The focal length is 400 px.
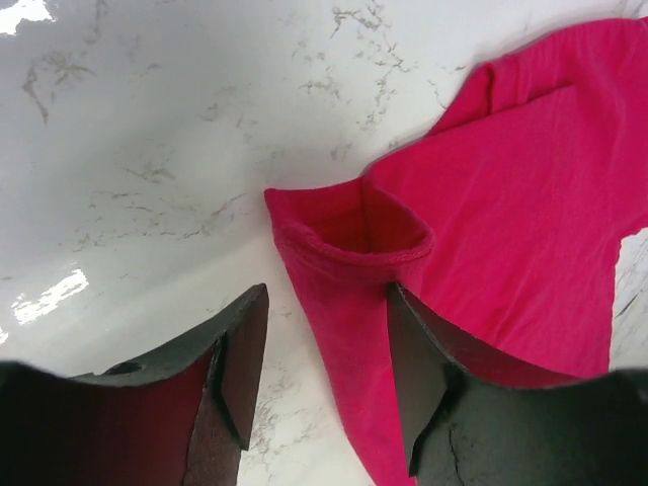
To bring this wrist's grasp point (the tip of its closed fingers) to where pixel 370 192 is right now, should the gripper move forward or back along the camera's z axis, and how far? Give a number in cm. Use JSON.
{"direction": "forward", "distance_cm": 3.8}

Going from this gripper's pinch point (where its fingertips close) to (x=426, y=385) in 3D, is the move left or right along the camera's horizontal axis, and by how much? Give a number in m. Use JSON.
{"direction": "right", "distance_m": 0.024}

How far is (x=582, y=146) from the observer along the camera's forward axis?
0.281 metres

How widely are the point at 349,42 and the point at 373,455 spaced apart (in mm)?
245

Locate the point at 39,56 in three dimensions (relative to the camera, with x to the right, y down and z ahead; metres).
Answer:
(-0.084, -0.055, 0.114)

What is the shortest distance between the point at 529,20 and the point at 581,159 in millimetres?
120

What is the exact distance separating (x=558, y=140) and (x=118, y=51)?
0.842 feet

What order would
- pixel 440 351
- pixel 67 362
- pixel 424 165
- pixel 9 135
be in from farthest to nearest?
pixel 424 165, pixel 67 362, pixel 9 135, pixel 440 351

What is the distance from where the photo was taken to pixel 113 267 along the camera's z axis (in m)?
0.145

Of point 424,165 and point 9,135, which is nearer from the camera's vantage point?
point 9,135

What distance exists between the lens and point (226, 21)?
137 millimetres

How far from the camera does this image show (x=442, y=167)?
0.702ft

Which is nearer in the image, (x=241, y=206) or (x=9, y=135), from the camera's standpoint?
(x=9, y=135)

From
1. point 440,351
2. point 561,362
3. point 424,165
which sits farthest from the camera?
point 561,362

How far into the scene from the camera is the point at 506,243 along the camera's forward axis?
277mm

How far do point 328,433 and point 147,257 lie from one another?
165 millimetres

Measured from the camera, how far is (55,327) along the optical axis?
141 mm

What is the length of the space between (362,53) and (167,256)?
118 mm

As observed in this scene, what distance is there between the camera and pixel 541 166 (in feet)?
0.860

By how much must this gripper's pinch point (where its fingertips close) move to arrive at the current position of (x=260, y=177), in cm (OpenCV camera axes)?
(-2.7, -4.6, 1.5)

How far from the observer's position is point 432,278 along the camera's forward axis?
0.240 meters

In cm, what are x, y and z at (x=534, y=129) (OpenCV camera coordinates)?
(12.5, -7.1, 24.1)

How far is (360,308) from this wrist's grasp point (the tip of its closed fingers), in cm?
2.2

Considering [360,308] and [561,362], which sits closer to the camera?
[360,308]

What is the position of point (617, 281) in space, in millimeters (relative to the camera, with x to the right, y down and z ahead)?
(319, 42, 435)

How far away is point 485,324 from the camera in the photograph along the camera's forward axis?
0.296 m

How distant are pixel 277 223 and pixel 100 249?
6.5 centimetres
